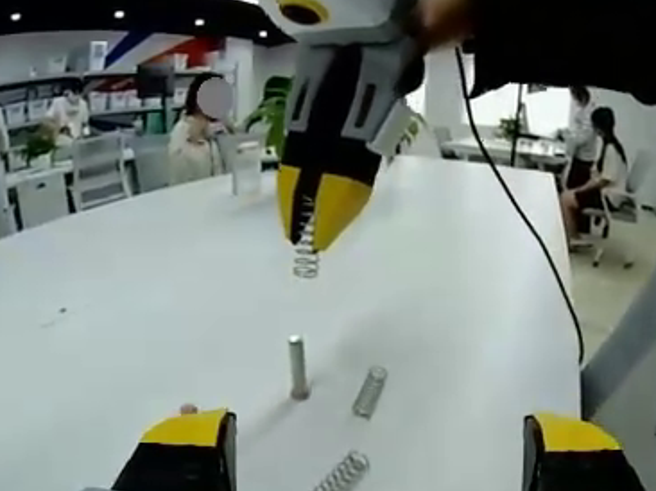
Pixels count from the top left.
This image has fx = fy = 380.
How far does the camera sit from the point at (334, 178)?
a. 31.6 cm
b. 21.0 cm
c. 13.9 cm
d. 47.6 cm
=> b
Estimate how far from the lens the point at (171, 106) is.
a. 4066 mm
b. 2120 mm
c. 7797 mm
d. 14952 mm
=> a
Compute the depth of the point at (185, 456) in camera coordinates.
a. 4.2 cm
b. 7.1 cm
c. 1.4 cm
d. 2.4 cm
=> b
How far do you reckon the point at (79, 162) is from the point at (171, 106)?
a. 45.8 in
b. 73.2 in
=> b
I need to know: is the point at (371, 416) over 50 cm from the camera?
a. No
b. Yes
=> a
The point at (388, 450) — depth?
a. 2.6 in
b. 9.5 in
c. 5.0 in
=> b
